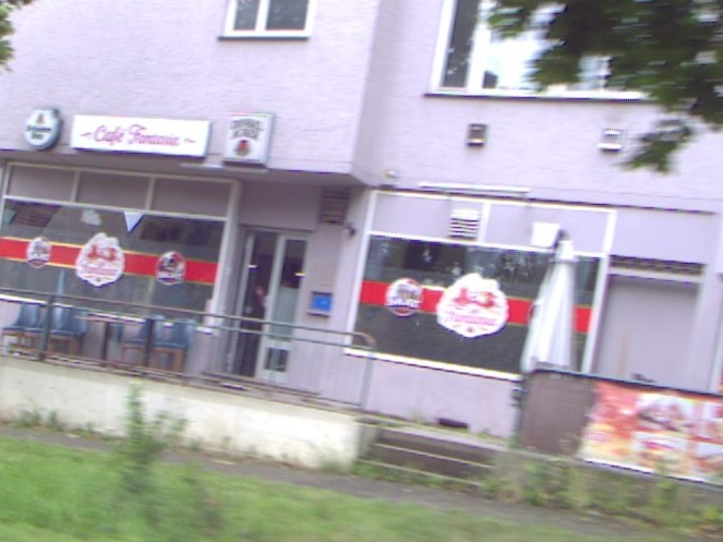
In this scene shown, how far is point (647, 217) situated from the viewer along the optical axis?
14483mm

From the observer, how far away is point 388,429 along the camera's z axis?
481 inches

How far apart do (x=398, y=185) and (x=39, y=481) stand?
9266mm

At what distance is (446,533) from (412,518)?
448mm

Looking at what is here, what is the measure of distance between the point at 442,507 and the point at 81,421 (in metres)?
5.70

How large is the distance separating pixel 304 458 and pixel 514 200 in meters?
5.20

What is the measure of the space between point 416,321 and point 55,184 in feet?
23.1

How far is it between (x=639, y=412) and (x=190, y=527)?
5.51 m

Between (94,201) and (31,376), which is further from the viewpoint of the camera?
(94,201)

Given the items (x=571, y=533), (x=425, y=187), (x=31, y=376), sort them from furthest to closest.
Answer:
(x=425, y=187), (x=31, y=376), (x=571, y=533)

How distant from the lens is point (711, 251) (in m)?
14.1

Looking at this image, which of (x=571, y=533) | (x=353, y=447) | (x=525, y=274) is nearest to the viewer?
(x=571, y=533)

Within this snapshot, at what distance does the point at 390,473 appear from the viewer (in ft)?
37.5

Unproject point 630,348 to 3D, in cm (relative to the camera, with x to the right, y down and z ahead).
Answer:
(349, 100, 1448)

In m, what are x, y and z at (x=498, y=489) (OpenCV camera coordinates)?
(1.37, 2.11, 10.86)

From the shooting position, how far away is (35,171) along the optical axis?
731 inches

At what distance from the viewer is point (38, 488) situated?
7.21 metres

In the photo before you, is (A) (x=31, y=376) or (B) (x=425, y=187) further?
(B) (x=425, y=187)

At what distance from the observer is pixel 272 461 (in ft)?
39.1

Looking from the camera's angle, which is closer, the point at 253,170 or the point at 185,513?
the point at 185,513

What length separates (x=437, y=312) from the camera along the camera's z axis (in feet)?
50.3

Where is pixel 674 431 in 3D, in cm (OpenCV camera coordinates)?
(297, 150, 1055)

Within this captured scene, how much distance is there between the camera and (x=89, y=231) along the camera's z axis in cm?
2131
